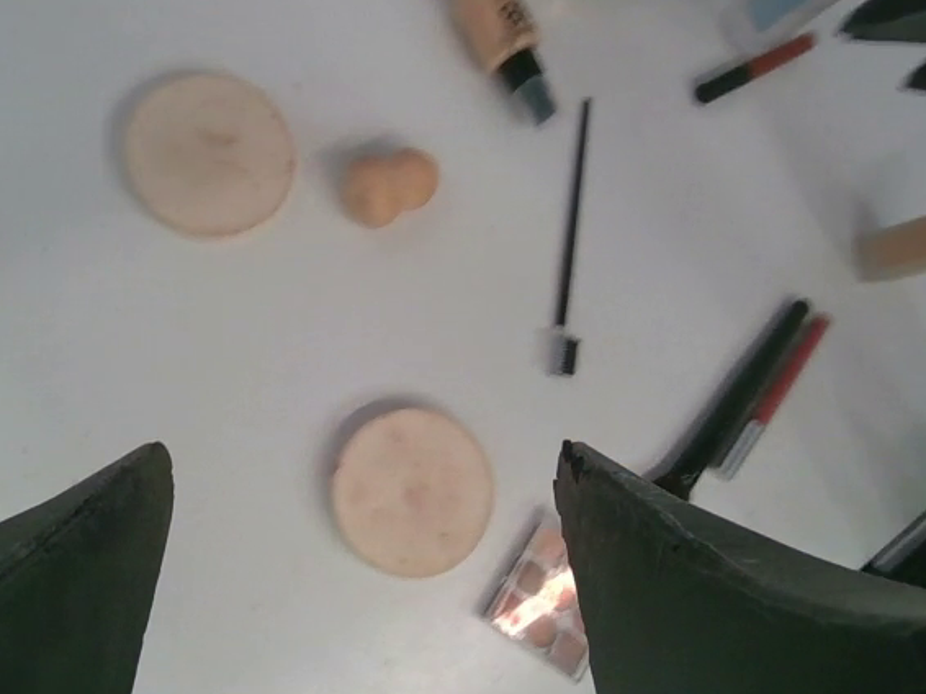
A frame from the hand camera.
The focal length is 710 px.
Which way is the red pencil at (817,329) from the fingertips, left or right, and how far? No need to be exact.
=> right: 29 centimetres
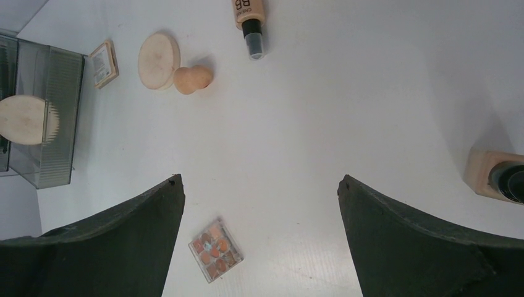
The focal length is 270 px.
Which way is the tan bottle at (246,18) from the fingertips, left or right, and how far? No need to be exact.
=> left: 2 centimetres
